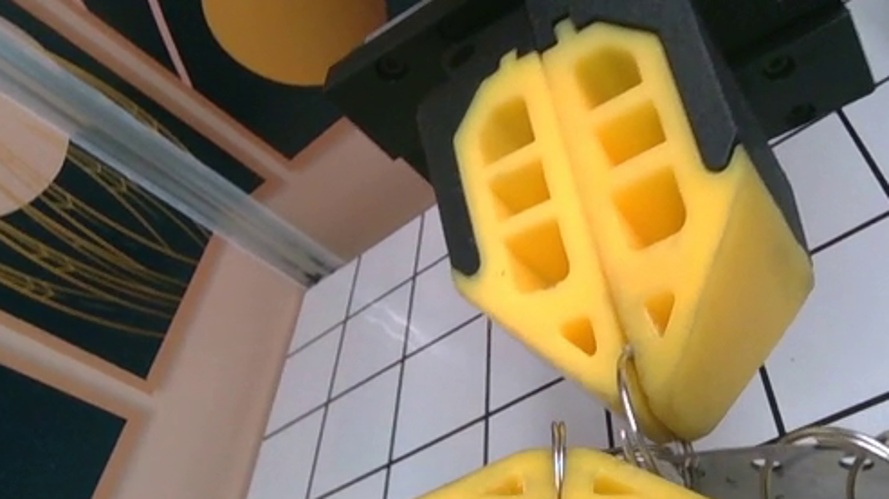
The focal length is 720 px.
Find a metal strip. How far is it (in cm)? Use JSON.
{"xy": [9, 65], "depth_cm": 70.0}
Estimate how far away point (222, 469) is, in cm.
69.3
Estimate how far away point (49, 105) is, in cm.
72.3
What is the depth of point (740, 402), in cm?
37.9
